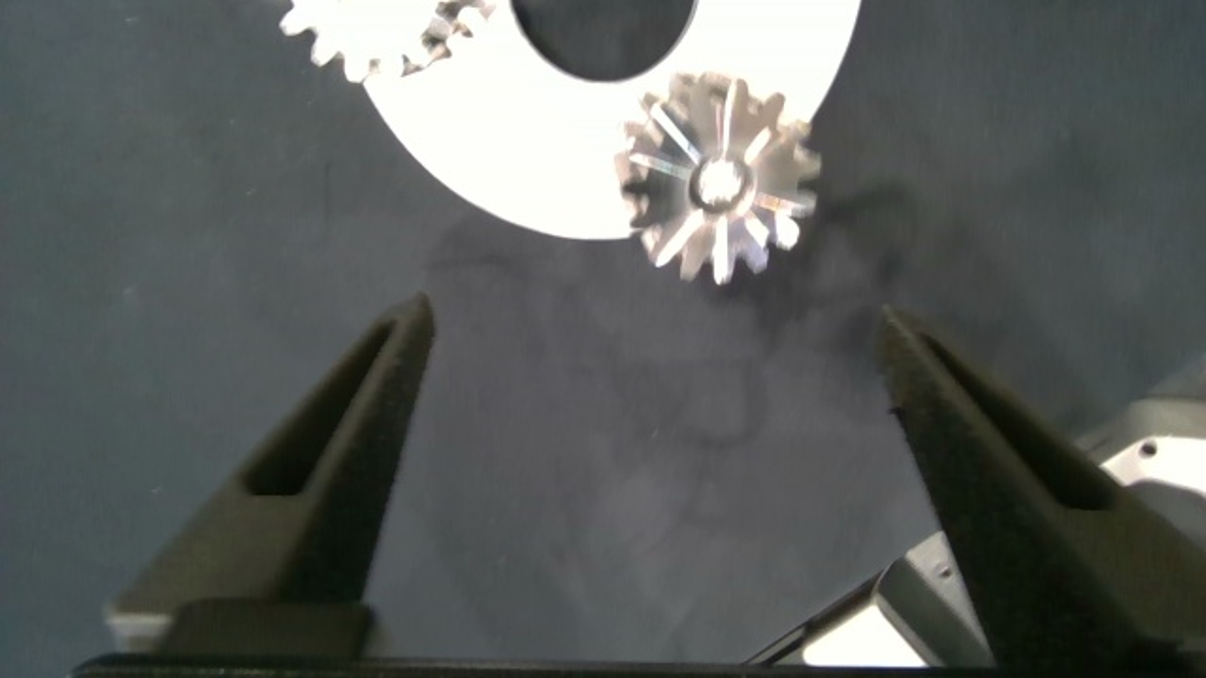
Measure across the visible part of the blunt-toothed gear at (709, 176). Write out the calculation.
True size ≈ 4.6 cm
Edge pixels: (630, 201), (803, 147)
Size in the image = √((803 − 630)² + (201 − 147)²) = 181 px
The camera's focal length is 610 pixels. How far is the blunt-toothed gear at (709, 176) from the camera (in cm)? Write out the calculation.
Depth = focal length × true size ÷ size in the image = 610 × 4.6 ÷ 181 = 15.5 cm
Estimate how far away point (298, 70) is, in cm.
17.0
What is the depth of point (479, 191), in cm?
18.2
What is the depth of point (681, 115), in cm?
15.3
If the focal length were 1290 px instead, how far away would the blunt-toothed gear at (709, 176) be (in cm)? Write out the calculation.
Depth = focal length × true size ÷ size in the image = 1290 × 4.6 ÷ 181 = 32.8 cm
